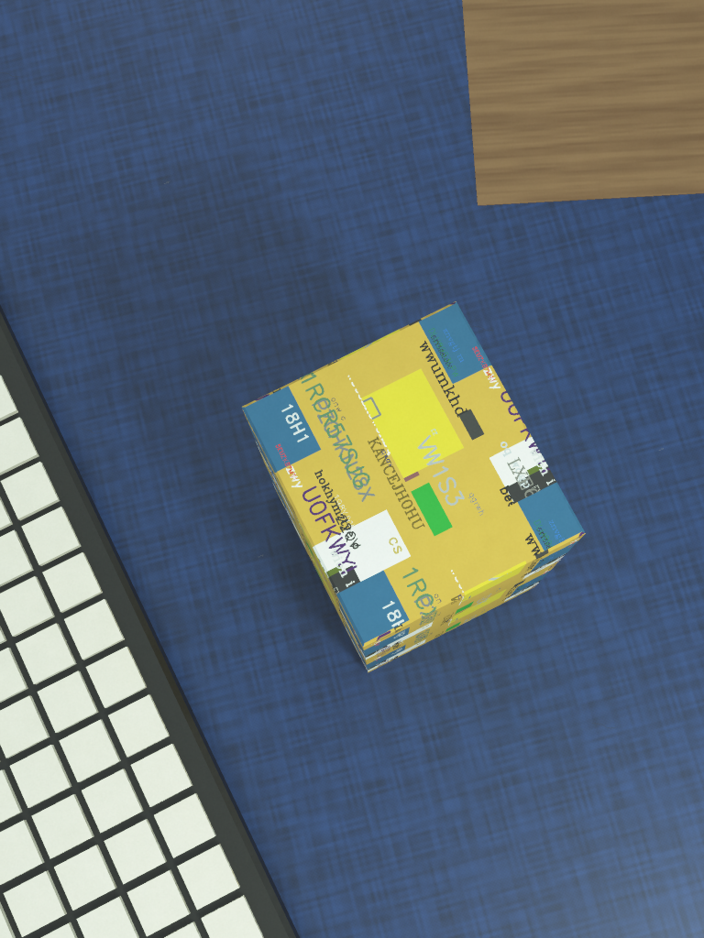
How far does the camera sit from the box at pixel (412, 485)?
1) 189 millimetres 2) 354 millimetres 3) 662 millimetres
2
I need to know if the spot at (146, 816) is closer than 300 millimetres to the camera.
1) No 2) Yes
1
Which of the spot at (523, 401) and the spot at (365, 559) is the camera farther from?
1) the spot at (523, 401) 2) the spot at (365, 559)
1
how far apart the spot at (146, 816) and the box at pixel (412, 485)
1) 432 millimetres 2) 170 millimetres 3) 271 millimetres
2
Tell me the distance between the camera and the spot at (471, 47).
1) 516 millimetres 2) 924 millimetres
1
Find how much deeper the spot at (353, 714) is than the spot at (354, 584) in this image.
1) 57 millimetres 2) 112 millimetres
2
